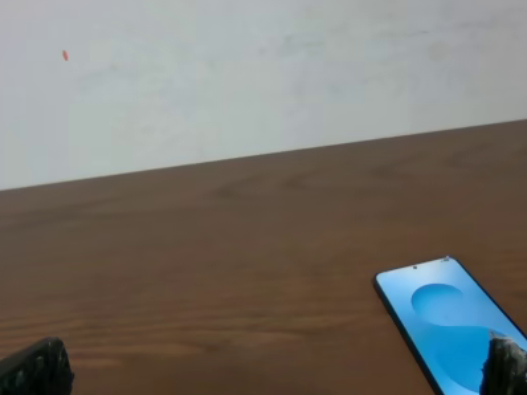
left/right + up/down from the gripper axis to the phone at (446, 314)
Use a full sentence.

It's 11.9cm to the right and 13.0cm down in the gripper's frame.

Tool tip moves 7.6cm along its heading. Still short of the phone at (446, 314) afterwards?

Yes

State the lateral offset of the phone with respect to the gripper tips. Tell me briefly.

From here, 11.9cm to the right.

